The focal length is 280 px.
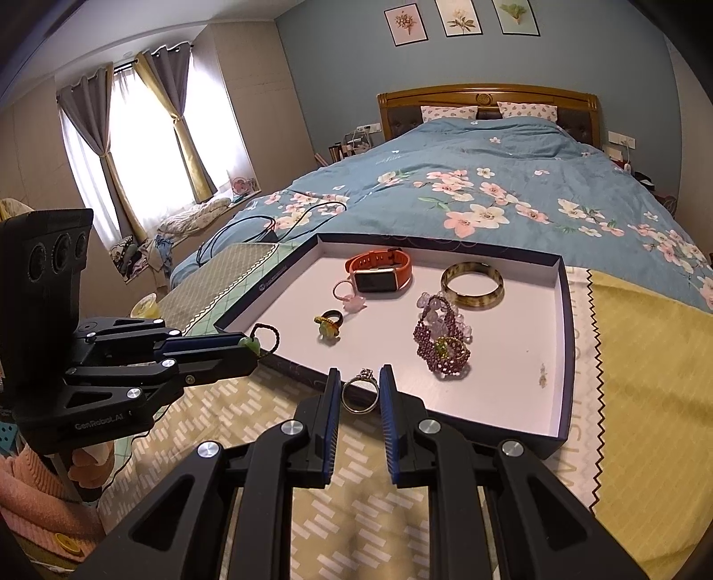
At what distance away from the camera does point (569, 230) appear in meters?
0.430

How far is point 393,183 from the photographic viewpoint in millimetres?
715

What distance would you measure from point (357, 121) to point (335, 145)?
13.71 inches

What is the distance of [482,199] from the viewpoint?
21.73 inches

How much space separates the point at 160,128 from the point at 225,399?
2.702 meters

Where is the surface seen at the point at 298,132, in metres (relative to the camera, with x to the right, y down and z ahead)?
(-0.628, -1.850, 2.398)

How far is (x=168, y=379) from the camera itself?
105mm

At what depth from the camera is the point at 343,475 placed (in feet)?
0.485

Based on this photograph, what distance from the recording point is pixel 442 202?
538 millimetres

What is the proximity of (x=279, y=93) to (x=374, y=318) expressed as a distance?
2.930 metres

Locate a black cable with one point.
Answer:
[268, 223]

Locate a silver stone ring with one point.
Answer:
[359, 393]

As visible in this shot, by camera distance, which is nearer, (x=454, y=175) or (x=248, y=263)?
(x=248, y=263)

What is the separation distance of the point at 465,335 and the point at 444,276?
0.252 ft

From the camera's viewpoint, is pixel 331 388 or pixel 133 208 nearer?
pixel 331 388

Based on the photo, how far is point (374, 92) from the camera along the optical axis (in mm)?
1877

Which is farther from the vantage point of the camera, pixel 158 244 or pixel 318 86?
pixel 318 86

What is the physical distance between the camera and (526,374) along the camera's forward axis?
167 mm

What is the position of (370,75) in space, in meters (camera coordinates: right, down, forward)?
(0.114, -2.059, 1.764)
